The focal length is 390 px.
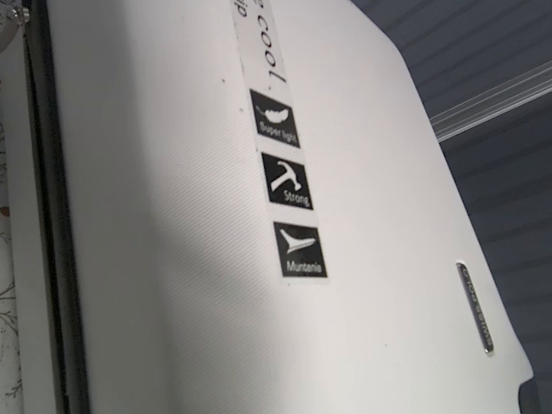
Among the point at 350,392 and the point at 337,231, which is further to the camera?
the point at 337,231

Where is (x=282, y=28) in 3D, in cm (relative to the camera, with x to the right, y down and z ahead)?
(0.2, -8.7, 21.9)

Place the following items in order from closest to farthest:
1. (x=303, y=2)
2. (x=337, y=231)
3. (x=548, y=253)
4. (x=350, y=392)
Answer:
(x=350, y=392)
(x=337, y=231)
(x=303, y=2)
(x=548, y=253)

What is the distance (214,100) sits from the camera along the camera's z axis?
0.16m

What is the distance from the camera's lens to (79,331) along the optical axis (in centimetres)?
16.6

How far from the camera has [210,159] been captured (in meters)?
0.15

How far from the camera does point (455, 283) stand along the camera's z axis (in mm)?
287

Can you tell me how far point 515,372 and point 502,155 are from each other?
1.851 feet

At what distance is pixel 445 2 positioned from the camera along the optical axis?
1.952 feet

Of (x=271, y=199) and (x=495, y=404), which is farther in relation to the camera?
(x=495, y=404)

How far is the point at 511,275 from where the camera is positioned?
0.75m

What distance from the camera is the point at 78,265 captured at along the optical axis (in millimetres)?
169

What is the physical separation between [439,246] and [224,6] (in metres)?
0.21

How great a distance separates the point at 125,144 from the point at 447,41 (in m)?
0.64

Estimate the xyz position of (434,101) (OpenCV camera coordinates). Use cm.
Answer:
(29.0, -18.2, 81.4)

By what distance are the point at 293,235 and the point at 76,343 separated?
10.9cm

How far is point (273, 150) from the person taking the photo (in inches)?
6.69

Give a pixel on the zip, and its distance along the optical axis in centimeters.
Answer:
[51,199], 18.5 centimeters
